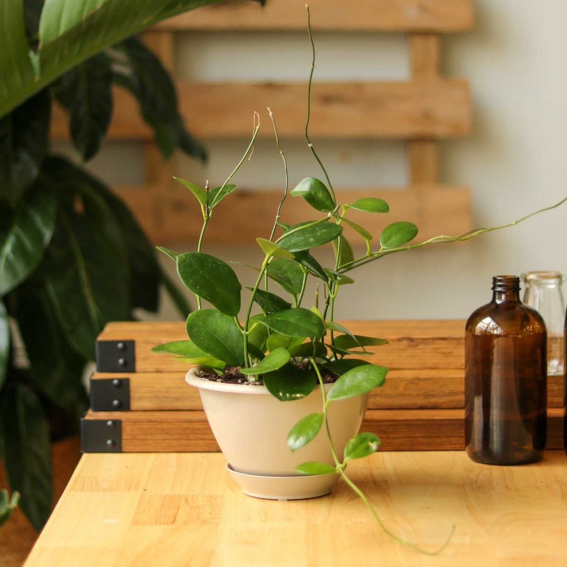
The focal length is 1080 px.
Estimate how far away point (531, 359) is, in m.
0.948
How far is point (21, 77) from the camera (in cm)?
132.9
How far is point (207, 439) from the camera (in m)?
1.026
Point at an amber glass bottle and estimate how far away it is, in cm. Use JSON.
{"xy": [505, 379], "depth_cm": 94.3}
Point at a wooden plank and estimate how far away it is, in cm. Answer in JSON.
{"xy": [373, 422], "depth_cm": 102.1}
